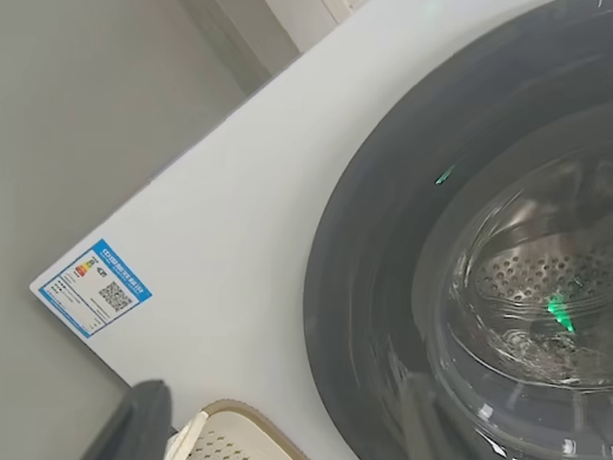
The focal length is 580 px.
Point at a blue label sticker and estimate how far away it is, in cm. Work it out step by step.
Pixel: (94, 289)
Endpoints: (73, 263), (115, 318)
Size in pixels = sqrt((115 - 73)^2 + (318 - 263)^2) = 69 px
True size: about 6.2 cm
Depth = focal length * true size / size in pixels = 580 * 6.2 / 69 = 52.1 cm
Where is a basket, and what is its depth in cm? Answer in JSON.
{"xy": [231, 446], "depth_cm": 58.1}
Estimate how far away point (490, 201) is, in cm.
41.0
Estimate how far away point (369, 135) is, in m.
0.383
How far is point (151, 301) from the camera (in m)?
0.520
